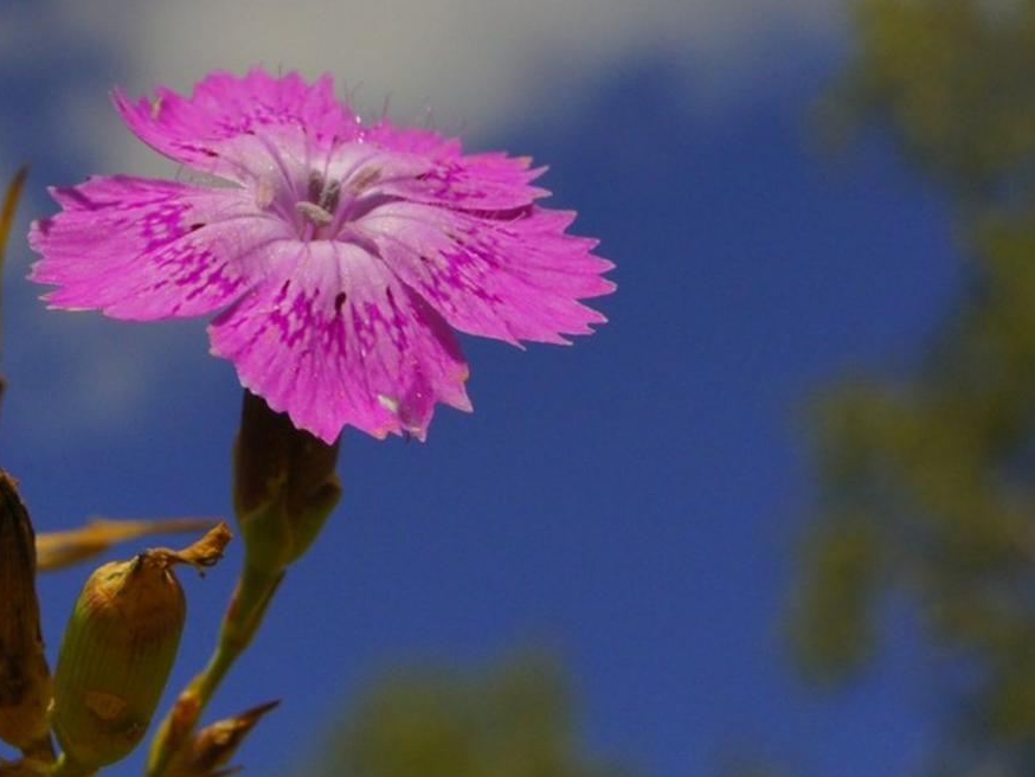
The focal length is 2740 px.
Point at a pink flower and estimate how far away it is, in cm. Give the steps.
Location: (320, 251)
Edge pixels: (52, 192), (611, 288)
Size in the image = sqrt((611 - 52)^2 + (288 - 192)^2) = 567 px
Actual size ≈ 2.9 cm
Distance from the camera = focal length * actual size / size in the image = 2740 * 2.9 / 567 = 14.0 cm
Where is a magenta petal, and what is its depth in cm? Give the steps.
Location: (492, 268)
Edge pixels: (352, 226), (610, 289)
Size in the image = sqrt((610 - 352)^2 + (289 - 226)^2) = 266 px
Actual size ≈ 1.4 cm
Distance from the camera = focal length * actual size / size in the image = 2740 * 1.4 / 266 = 14.4 cm
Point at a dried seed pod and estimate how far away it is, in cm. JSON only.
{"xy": [6, 622], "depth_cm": 12.4}
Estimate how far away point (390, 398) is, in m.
0.132
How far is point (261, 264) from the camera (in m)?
0.140
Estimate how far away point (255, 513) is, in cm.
13.9
